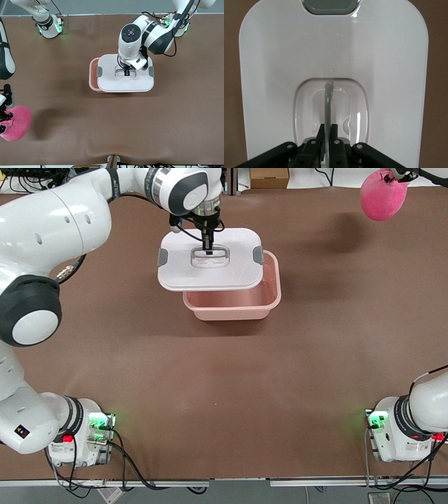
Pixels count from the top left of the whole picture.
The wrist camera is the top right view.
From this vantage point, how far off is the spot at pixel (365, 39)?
16 cm.

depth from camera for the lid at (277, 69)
17 cm.

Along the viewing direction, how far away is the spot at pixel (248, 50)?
16 cm.

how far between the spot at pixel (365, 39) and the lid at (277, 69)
11 cm.

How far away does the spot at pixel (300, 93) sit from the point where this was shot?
18 cm.

